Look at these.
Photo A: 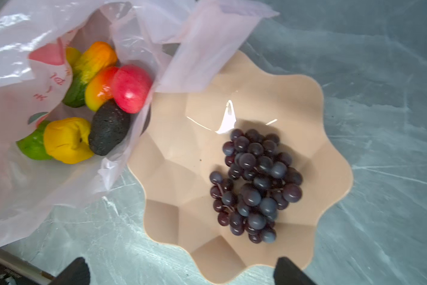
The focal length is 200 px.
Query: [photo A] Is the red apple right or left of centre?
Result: Left
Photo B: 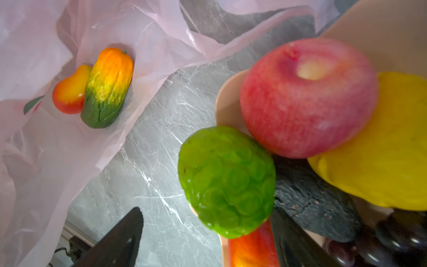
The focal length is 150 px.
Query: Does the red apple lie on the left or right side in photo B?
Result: Right
